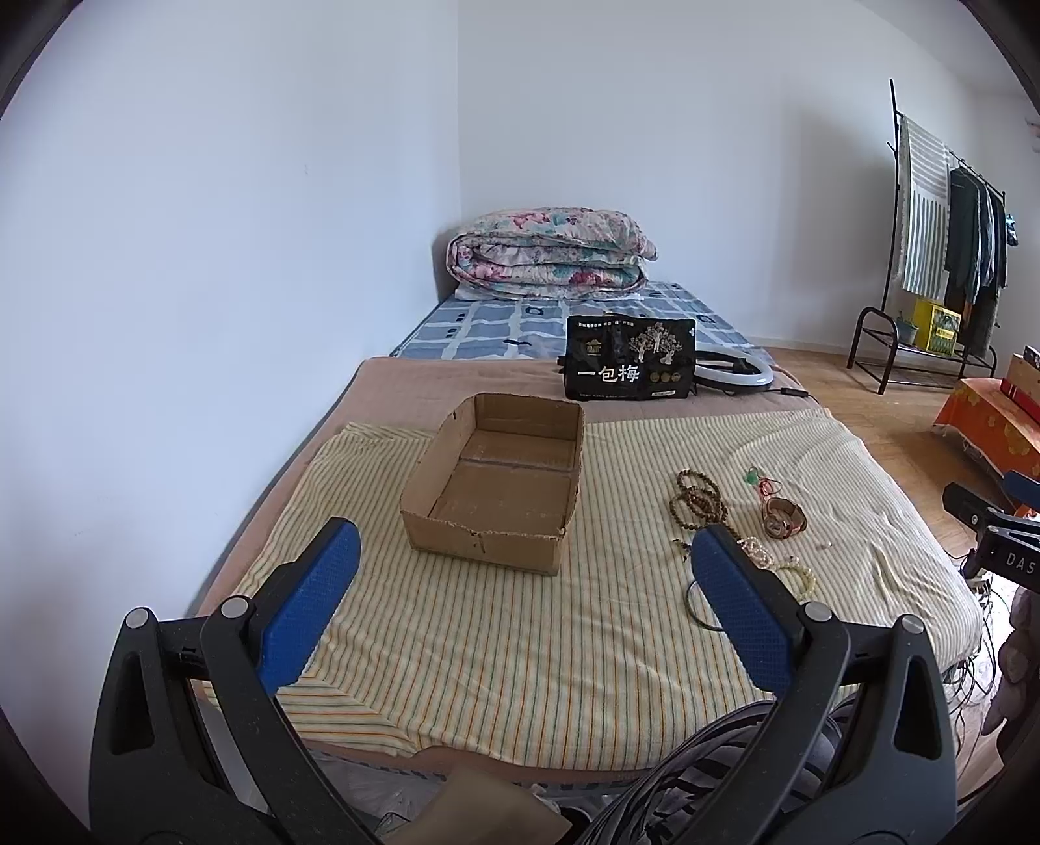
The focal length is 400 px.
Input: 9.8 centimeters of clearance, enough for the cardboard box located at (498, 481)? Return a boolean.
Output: False
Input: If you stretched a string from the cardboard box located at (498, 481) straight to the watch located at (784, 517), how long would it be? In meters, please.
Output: 0.380 meters
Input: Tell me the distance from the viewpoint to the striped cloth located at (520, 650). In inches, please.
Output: 12.1 inches
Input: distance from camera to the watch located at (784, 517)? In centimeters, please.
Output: 42.5 centimeters
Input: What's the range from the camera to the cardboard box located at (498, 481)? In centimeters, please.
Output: 50.4 centimeters
